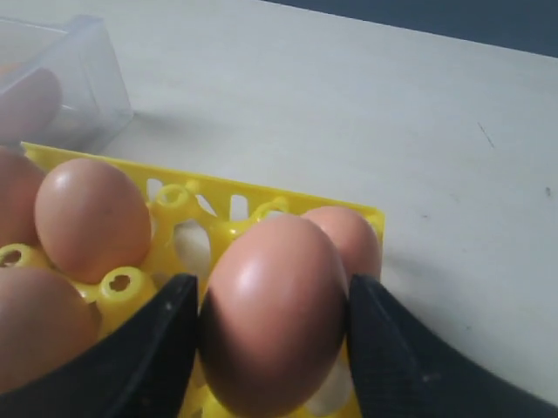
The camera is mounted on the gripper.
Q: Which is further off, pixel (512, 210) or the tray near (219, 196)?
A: pixel (512, 210)
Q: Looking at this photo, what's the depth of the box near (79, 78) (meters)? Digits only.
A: 0.263
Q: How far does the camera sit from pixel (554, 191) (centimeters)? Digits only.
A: 26.8
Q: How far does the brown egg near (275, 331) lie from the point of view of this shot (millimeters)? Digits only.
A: 104
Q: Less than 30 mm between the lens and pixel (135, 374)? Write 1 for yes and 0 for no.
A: 0
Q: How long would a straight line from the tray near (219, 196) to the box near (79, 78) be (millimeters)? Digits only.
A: 124
